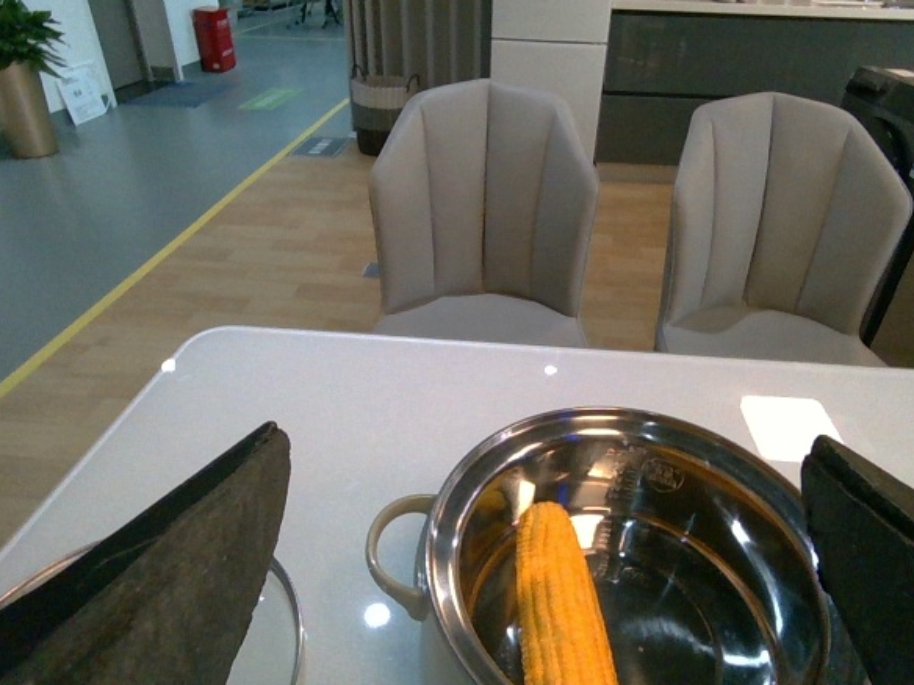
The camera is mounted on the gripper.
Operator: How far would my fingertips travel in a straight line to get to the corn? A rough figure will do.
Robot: 25 cm
